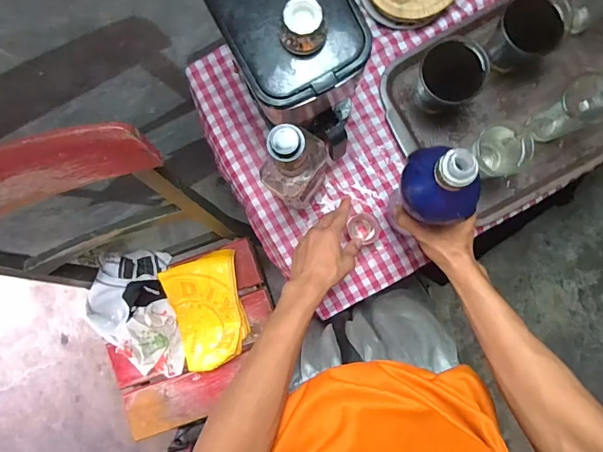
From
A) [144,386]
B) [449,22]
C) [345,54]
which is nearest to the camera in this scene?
[345,54]

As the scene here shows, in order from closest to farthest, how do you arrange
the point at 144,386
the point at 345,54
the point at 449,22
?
the point at 345,54
the point at 449,22
the point at 144,386

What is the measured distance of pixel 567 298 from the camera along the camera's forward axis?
1240mm

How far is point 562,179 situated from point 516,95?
15.4 cm

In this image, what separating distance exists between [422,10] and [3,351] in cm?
160.9

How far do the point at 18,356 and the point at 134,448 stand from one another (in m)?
0.51

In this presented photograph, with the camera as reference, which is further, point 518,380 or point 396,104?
point 396,104

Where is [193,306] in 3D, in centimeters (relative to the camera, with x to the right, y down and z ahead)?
(-24.8, 18.5, 87.3)

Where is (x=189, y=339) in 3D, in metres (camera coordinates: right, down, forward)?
(-0.260, 0.263, 0.885)

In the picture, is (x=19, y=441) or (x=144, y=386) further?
(x=19, y=441)

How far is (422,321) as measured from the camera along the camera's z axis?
56.4 cm

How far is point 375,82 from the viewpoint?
619 millimetres

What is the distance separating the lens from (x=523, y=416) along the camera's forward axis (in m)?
0.39

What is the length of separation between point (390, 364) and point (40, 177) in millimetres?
499

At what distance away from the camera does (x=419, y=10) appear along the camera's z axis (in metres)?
0.57

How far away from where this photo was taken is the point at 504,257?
1260 mm

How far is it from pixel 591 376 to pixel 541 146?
39.94 inches

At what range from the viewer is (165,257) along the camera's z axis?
2.959 feet

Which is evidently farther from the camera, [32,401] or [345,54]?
[32,401]

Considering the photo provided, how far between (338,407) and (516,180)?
0.46 m

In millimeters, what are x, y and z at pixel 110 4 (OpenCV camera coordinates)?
(-239, -277, 477)

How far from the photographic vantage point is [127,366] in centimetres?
88.6

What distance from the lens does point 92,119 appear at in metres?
0.65
